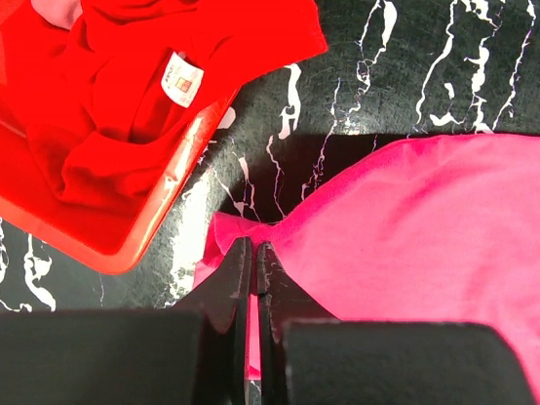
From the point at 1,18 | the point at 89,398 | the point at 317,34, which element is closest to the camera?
the point at 89,398

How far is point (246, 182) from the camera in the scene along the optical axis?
28.7 cm

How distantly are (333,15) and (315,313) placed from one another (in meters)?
0.230

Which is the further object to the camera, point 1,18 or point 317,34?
point 1,18

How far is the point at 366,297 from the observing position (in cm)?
30.8

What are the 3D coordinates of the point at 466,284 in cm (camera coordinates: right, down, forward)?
(15.5, 6.5, 30.2)

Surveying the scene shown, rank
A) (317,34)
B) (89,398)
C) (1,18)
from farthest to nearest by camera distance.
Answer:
1. (1,18)
2. (317,34)
3. (89,398)

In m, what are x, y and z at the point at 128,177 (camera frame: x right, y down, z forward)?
(-0.094, -0.017, 0.249)

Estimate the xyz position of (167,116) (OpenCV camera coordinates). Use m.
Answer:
(-0.061, -0.051, 0.224)

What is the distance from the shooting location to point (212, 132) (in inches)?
7.96

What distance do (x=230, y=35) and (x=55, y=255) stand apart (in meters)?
0.240

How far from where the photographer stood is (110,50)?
0.191m

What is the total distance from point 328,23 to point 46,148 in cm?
21.3

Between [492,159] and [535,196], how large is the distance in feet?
0.155

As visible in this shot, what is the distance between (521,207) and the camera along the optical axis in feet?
0.937

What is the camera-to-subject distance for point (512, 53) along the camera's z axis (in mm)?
259

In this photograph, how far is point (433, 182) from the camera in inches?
10.88

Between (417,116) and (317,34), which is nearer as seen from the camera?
(317,34)

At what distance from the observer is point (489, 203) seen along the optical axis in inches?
11.15

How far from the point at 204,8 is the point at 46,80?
14.2cm

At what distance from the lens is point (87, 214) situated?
239mm

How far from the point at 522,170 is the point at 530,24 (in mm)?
98
